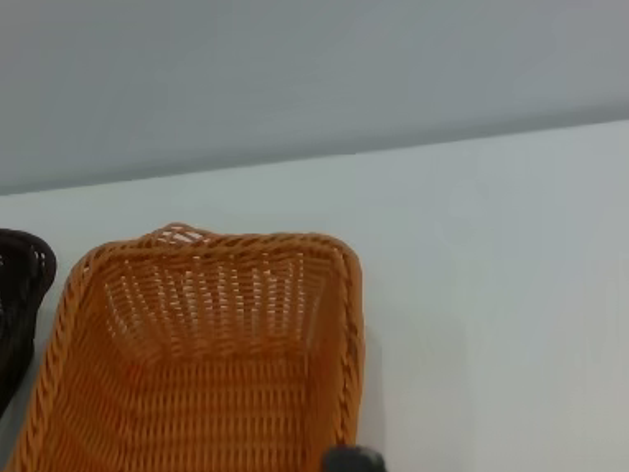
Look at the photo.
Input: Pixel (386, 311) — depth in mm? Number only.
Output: 703
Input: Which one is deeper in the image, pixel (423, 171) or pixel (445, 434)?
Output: pixel (423, 171)
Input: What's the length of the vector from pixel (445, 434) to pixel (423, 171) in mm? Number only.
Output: 245
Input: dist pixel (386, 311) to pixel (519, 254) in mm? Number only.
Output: 106
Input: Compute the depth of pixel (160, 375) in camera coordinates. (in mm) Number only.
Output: 674
